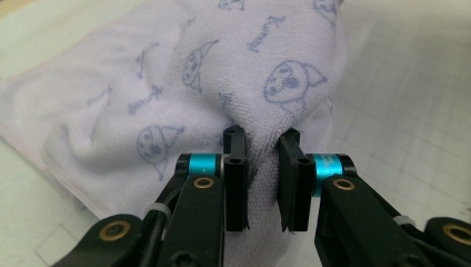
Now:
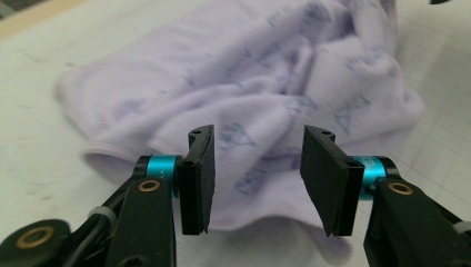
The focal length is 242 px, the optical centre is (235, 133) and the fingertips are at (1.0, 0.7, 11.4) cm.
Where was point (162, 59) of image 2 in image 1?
[98, 63]
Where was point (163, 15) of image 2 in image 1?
[99, 18]
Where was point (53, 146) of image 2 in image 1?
out of view
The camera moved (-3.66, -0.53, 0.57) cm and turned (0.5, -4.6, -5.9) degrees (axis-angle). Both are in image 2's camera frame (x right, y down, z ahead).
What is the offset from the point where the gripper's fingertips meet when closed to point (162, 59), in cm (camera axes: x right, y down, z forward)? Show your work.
In image 1: (98, 63)
Lens distortion: small
Without the rotation = (98, 63) rotated by (-0.5, 4.6, 5.9) degrees = (130, 56)
Disparity in x = 130 - 162 = -32 px
Pixels from centre = 130 - 235 = -105 px
Depth = (focal length * move right - pixels from centre * move ahead) / disparity = (242 * (-3.66) - (-105) * 0.57) / (-32) = (-885.72 - (-59.85)) / (-32) = -825.87 / (-32) = 25.8 cm
Right of the camera = (x - centre x) * depth / focal length = (162 - 235) * 25.8 / 242 = -7.8 cm
Down from the camera = (y - centre y) * depth / focal length = (59 - 133) * 25.8 / 242 = -7.9 cm
Offset = (right, down, depth) - fingertips = (-7.8, -7.9, 25.8) - (1.0, 0.7, 11.4) = (-8.8, -8.6, 14.4) cm
Between the fingers? no
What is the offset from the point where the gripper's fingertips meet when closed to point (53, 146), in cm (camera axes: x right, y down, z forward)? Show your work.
In image 1: out of view, so can't triangulate
Estimated depth: about 19.9 cm
Right of the camera = (x - centre x) * depth / focal length = (53 - 235) * 19.9 / 242 = -15.0 cm
Down from the camera = (y - centre y) * depth / focal length = (146 - 133) * 19.9 / 242 = 1.1 cm
Offset = (right, down, depth) - fingertips = (-15.0, 1.1, 19.9) - (1.0, 0.7, 11.4) = (-16.0, 0.4, 8.5) cm
Between the fingers? no
